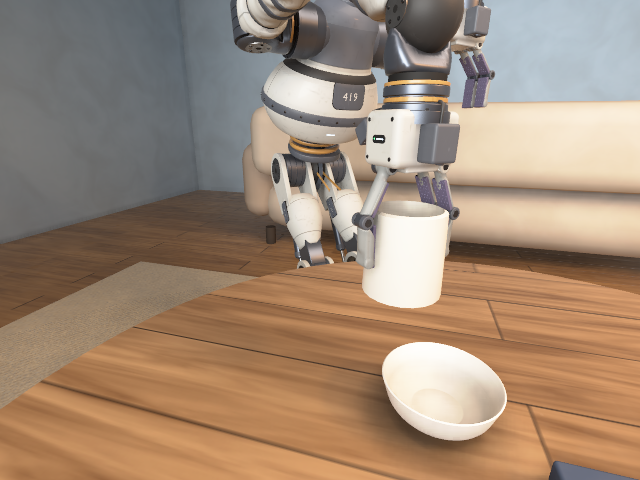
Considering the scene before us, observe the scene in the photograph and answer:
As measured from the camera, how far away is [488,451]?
1.173 feet

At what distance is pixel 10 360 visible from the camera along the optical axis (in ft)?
3.771

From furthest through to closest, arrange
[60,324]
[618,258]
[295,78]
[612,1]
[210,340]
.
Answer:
[612,1], [618,258], [60,324], [295,78], [210,340]

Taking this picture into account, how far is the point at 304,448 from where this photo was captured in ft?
1.178

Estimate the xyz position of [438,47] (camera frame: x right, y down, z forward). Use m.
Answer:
(0.109, -0.177, 0.308)

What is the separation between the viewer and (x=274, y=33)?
67.1 cm

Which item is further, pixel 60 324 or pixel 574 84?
pixel 574 84

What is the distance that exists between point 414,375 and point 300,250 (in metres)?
0.589

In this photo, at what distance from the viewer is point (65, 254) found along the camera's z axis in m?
2.161

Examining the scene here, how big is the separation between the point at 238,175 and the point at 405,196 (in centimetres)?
272.4

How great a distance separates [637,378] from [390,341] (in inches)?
13.21

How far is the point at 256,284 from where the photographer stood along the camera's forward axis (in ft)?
2.405

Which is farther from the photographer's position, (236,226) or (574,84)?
(574,84)

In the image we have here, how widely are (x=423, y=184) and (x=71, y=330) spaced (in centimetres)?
150.0

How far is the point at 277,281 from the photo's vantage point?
74.8 centimetres

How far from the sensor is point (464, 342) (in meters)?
0.540

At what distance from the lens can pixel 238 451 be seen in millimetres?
355

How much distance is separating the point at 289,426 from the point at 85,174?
10.781 ft

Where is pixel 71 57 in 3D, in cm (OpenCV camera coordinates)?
(-198.5, -145.8, 268.2)

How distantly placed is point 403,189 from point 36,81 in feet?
9.028

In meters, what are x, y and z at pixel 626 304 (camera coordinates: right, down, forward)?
(0.604, 0.127, 0.661)

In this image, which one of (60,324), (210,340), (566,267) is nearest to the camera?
(210,340)

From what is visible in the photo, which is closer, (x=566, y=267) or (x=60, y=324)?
(x=60, y=324)
